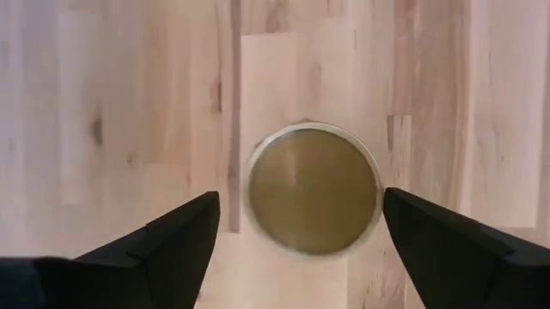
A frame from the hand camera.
[request] I'd like the distance from the camera to the tan lid @ 314,189. Measure in cm. A rough figure will do. Say it as you would aloud.
[reply] eleven centimetres
[request] Is it more than 10 centimetres from the camera to the surface at 47,108?
[reply] yes
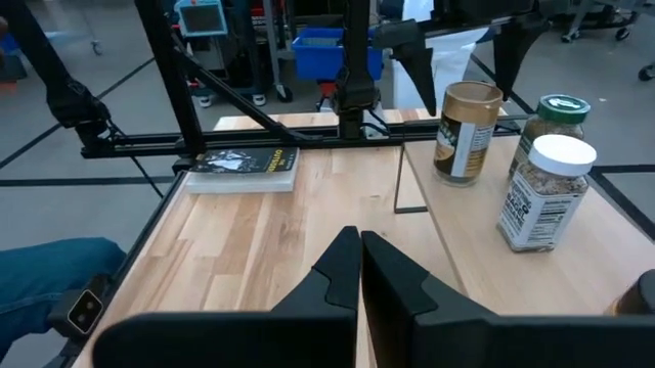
[request] I'd like the distance from the camera to the white-lidded jar @ 541,189. Measure in cm. A rough figure will do. Say it as you would aloud.
[reply] twenty-seven centimetres
[request] Is it more than 570 centimetres from the camera to the surface at 47,140?
[reply] no
